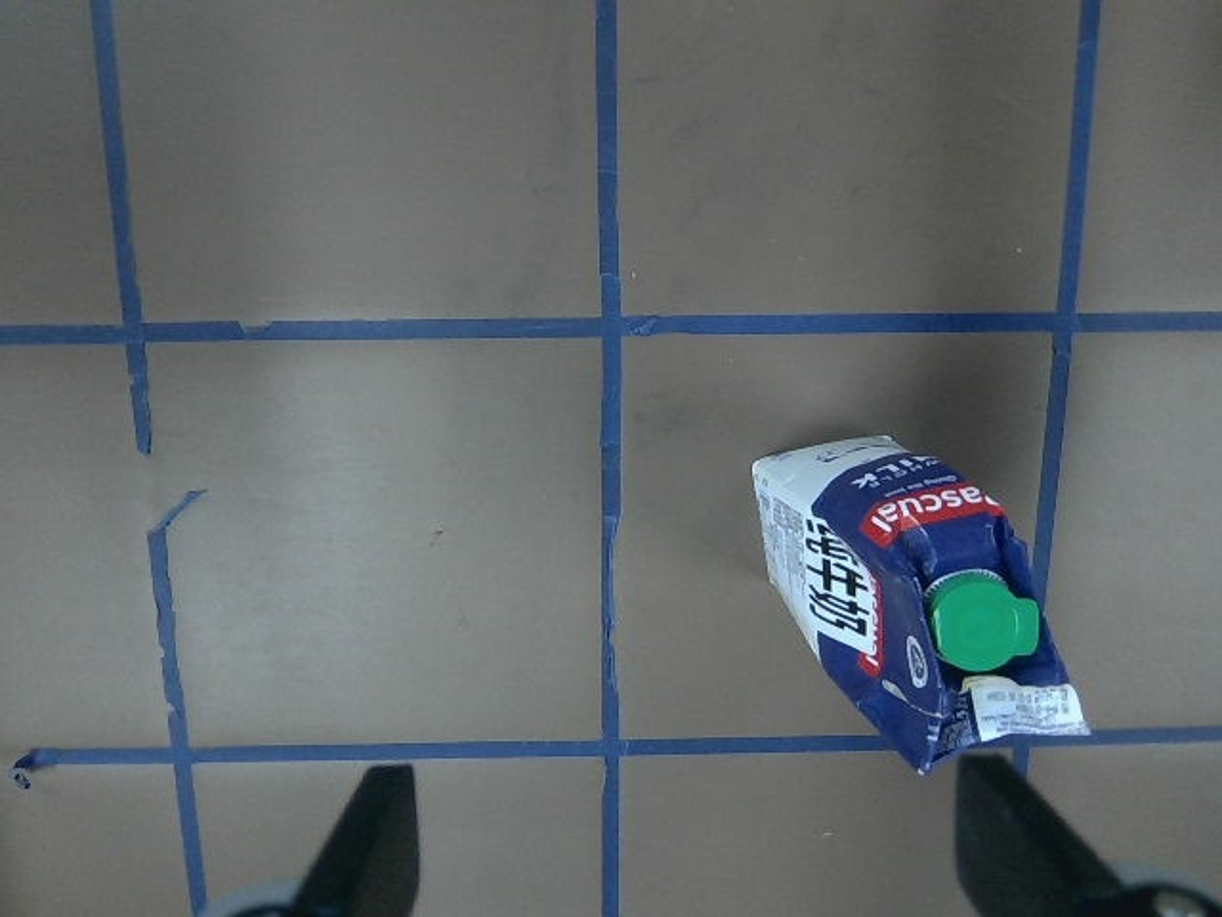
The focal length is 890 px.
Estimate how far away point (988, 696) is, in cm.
29.9
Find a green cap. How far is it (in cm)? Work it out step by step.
Pixel: (982, 625)
Edges: (930, 621), (1037, 621)
Size in pixels = 1037 − 930 = 107 px
Physical size ≈ 3.5 cm
Depth = focal length × physical size / size in pixels = 890 × 3.5 / 107 = 29.1 cm
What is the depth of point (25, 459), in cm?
46.6
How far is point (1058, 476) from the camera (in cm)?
48.0
